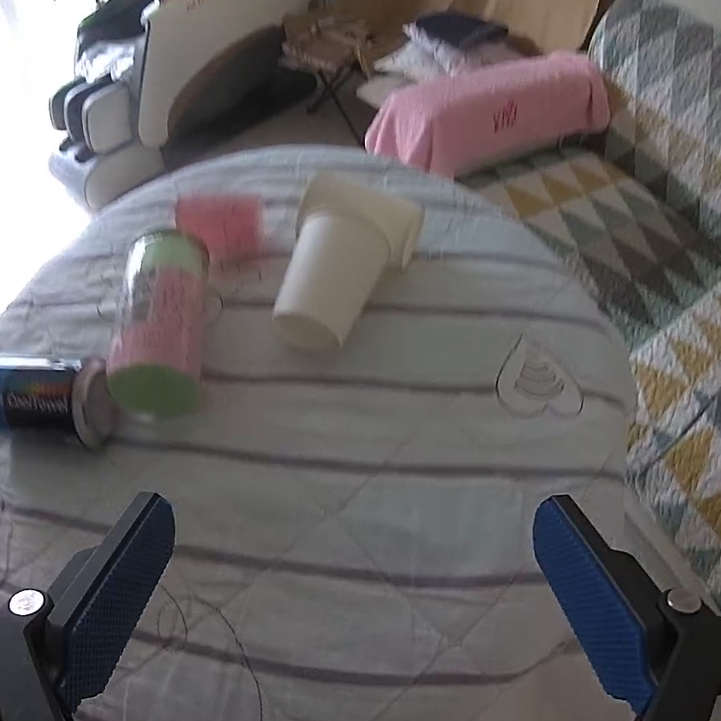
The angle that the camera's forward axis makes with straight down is 34°.
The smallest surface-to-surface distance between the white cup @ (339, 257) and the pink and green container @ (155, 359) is 5.1 cm.
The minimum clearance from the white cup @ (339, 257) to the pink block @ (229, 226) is 5.2 cm.
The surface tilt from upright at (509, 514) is 90°.
